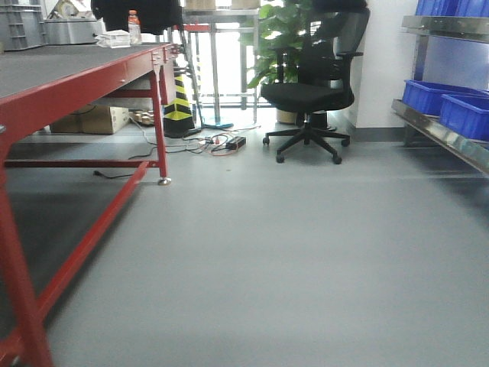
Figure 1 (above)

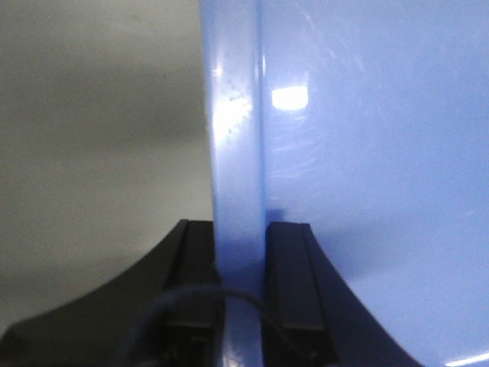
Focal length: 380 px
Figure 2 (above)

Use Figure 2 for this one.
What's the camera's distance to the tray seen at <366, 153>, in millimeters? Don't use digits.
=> one hundred twenty-three millimetres
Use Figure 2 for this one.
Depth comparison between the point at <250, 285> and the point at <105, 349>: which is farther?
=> the point at <250, 285>
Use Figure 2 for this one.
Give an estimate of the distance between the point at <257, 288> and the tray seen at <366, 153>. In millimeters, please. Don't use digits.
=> fifty-eight millimetres
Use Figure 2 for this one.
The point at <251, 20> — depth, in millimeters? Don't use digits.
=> eighty-five millimetres
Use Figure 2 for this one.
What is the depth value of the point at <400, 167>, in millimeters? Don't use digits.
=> one hundred twenty-six millimetres
